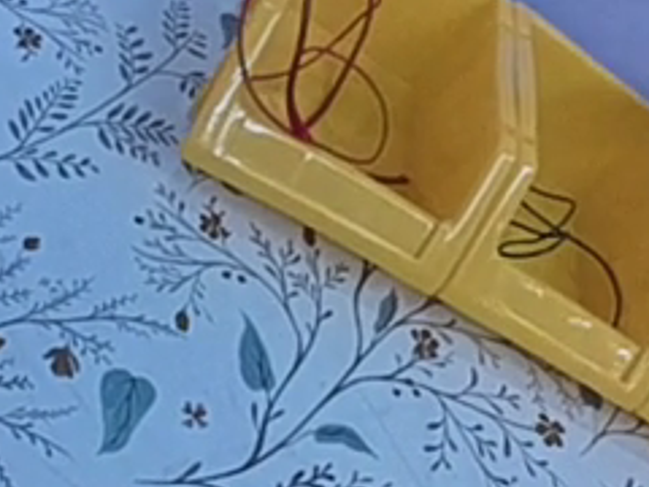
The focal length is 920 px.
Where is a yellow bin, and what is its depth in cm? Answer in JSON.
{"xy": [417, 155], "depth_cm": 44.0}
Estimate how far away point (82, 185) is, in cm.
34.5
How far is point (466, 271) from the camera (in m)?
0.373
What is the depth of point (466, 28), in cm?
46.4
